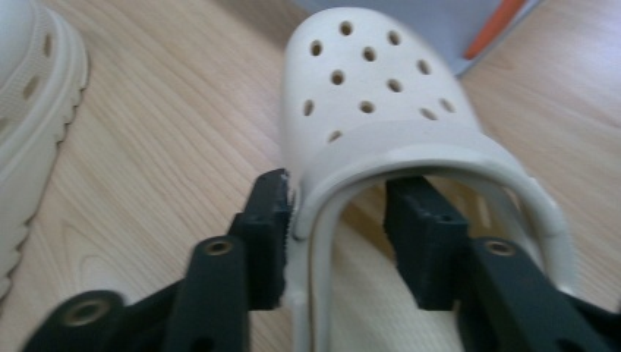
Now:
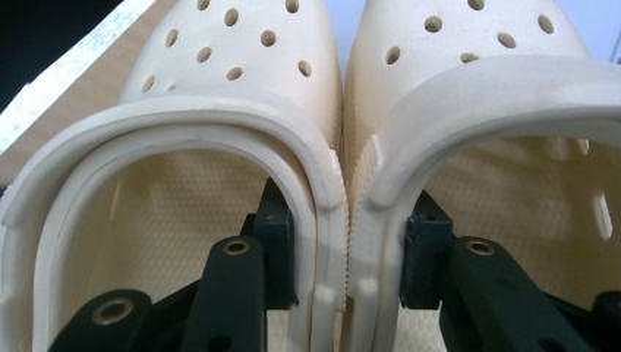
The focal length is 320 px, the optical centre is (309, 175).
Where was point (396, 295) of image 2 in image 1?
moved
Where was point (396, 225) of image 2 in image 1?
moved
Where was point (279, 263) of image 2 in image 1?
moved
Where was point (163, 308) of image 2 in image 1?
on the gripper
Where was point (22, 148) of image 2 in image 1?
out of view
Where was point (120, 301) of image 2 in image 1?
on the gripper
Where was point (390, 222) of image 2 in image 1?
moved
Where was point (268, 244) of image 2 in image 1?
on the gripper
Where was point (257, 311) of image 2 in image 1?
on the gripper
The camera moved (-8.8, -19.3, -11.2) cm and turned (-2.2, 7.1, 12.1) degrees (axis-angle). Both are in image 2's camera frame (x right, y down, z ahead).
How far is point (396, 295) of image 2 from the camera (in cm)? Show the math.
In image 1: it moved, so can't triangulate
Depth by eye ≈ 8.1 cm
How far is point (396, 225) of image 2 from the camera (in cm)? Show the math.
In image 1: it moved, so can't triangulate
Depth by eye ≈ 7.8 cm
